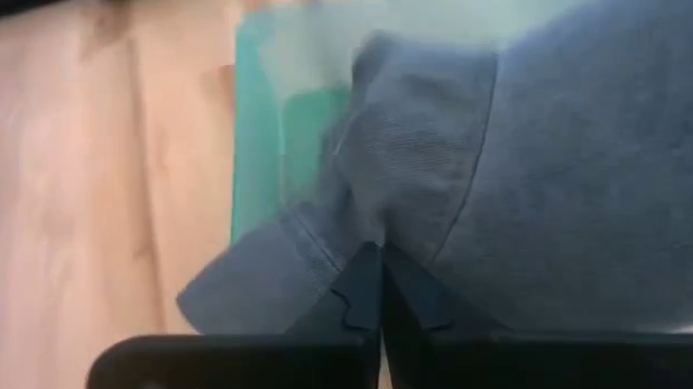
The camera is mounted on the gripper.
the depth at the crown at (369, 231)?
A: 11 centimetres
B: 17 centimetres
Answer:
A
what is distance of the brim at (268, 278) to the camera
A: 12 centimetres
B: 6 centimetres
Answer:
A
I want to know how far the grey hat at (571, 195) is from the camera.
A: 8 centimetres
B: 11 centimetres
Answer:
B
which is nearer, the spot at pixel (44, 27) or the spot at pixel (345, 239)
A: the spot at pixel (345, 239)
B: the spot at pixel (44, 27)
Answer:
A
